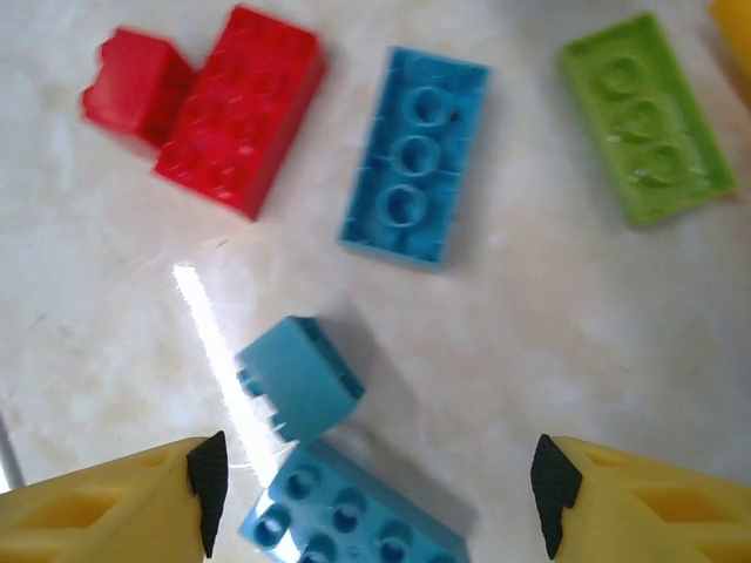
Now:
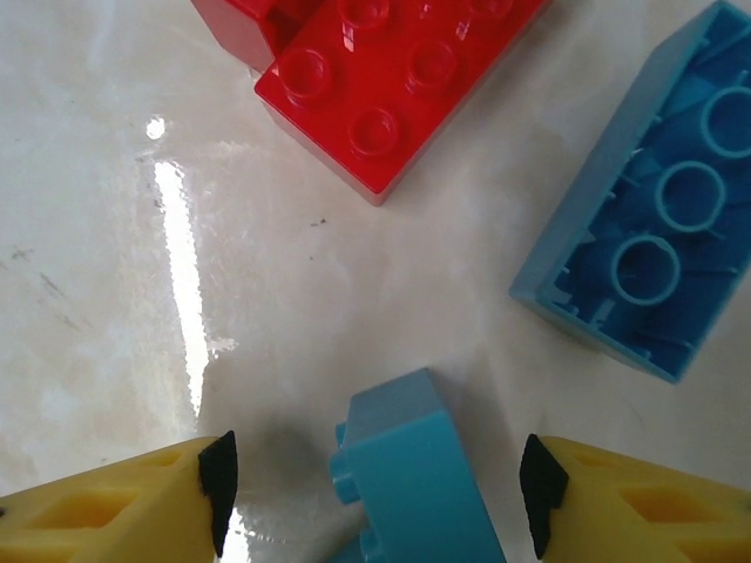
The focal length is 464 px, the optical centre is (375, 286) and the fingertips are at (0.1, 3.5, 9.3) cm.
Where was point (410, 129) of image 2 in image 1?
[245, 167]
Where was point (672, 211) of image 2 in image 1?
[410, 168]
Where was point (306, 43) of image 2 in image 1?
[173, 139]
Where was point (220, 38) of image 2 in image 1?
[131, 151]
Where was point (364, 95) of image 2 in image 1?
[212, 156]
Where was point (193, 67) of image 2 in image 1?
[123, 174]
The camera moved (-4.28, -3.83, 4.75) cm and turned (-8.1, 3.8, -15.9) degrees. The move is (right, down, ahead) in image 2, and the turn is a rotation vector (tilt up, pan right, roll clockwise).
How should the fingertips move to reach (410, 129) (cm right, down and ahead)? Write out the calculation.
Same point in image 1: (245, 167)
Lens distortion: small
Without the rotation = (245, 167) rotated by (8.1, -3.8, 15.9) degrees = (254, 53)
Shift in x = 254 - 410 = -156 px
Pixels from centre = 254 - 375 = -121 px
Depth = (focal length * move right - pixels from centre * move ahead) / shift = (464 * (-4.28) - (-121) * 4.75) / (-156) = (-1985.92 - (-574.75)) / (-156) = -1411.17 / (-156) = 9.0 cm
Right of the camera = (x - centre x) * depth / focal length = (410 - 375) * 9.0 / 464 = 0.7 cm
Down from the camera = (y - centre y) * depth / focal length = (129 - 286) * 9.0 / 464 = -3.0 cm
Offset = (right, down, depth) - fingertips = (0.7, -3.0, 9.0) - (0.1, 3.5, 9.3) = (0.6, -6.5, -0.3) cm
Would the fingertips close on that exact spot? no
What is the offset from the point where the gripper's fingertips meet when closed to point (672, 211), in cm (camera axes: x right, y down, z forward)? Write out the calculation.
Same point in image 1: (410, 168)
Lens distortion: small
Without the rotation = (410, 168) rotated by (8.1, -3.8, 15.9) degrees = (422, 107)
Shift in x = 422 - 672 = -250 px
Pixels from centre = 422 - 375 = 47 px
Depth = (focal length * move right - pixels from centre * move ahead) / shift = (464 * (-4.28) - 47 * 4.75) / (-250) = (-1985.92 - 223.25) / (-250) = -2209.17 / (-250) = 8.8 cm
Right of the camera = (x - centre x) * depth / focal length = (672 - 375) * 8.8 / 464 = 5.6 cm
Down from the camera = (y - centre y) * depth / focal length = (211 - 286) * 8.8 / 464 = -1.4 cm
Offset = (right, down, depth) - fingertips = (5.6, -1.4, 8.8) - (0.1, 3.5, 9.3) = (5.5, -4.9, -0.5) cm
Would the fingertips close on that exact spot? no
